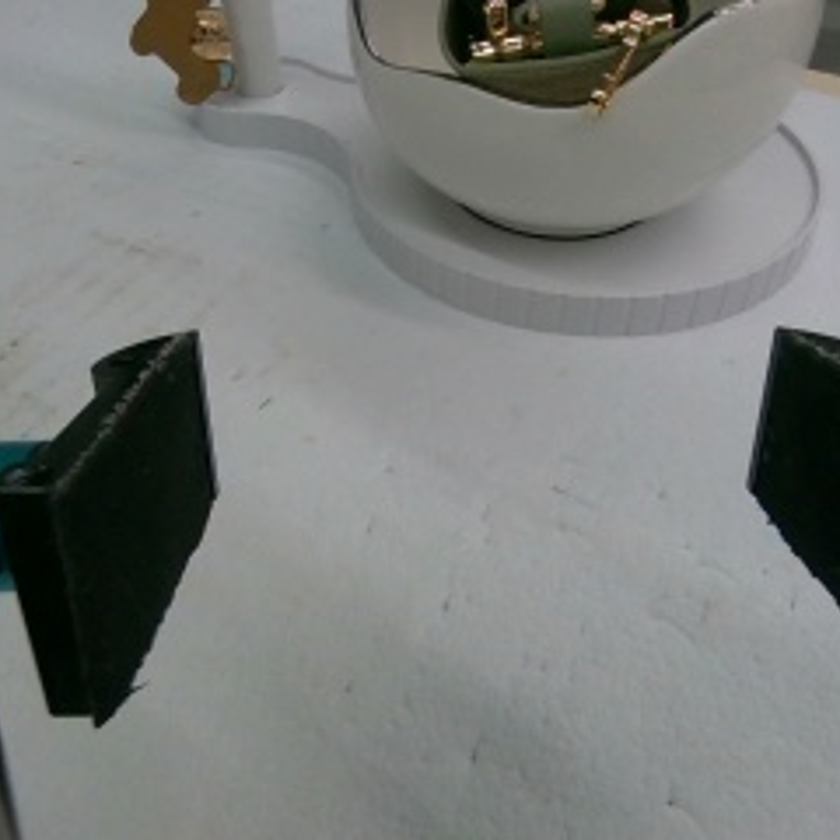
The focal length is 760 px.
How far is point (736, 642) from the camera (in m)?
0.161
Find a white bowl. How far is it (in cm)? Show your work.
Position in the image: (561, 169)
Endpoints: (376, 119), (778, 119)
Size in the image = 778 - 376 = 402 px
Actual size ≈ 11.0 cm
Distance from the camera = focal length * actual size / size in the image = 760 * 11.0 / 402 = 20.8 cm
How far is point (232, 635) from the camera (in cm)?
16.3
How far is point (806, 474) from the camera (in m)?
0.099
